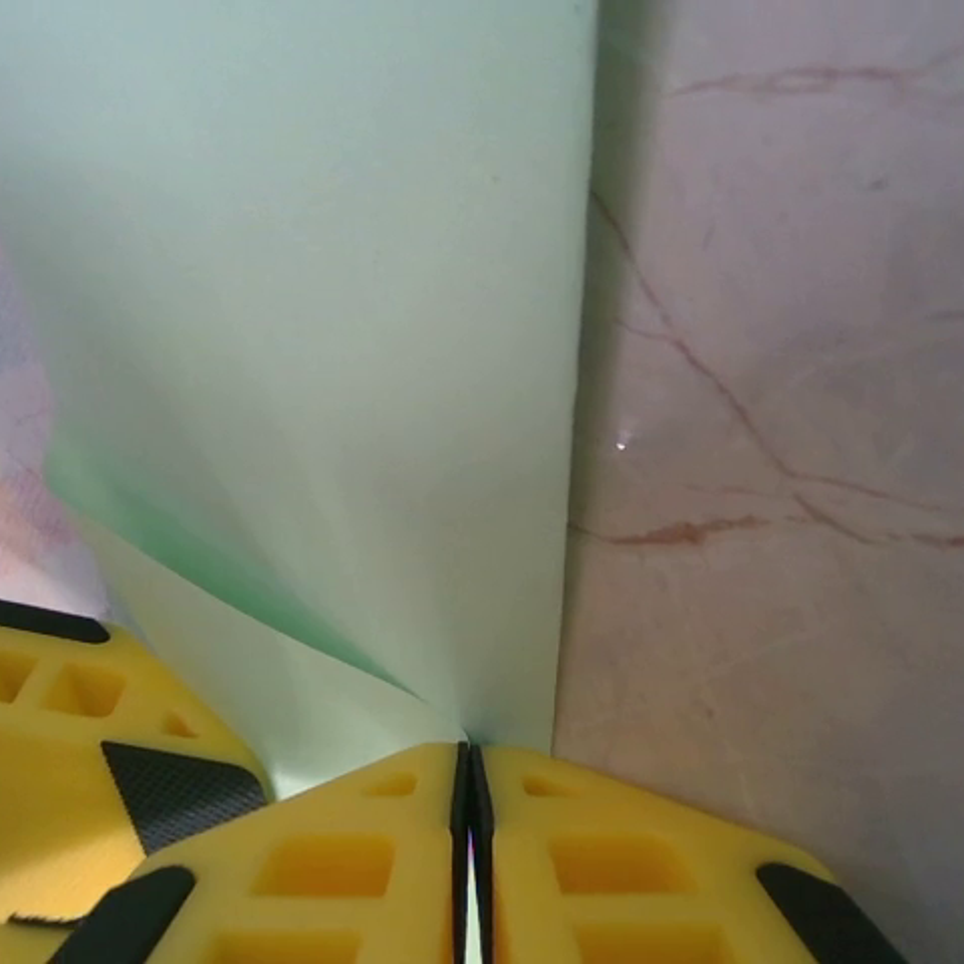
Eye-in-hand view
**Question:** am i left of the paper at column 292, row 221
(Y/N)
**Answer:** N

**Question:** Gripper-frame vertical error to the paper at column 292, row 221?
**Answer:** up: 6.2cm

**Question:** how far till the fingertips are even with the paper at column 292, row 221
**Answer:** 0.6cm

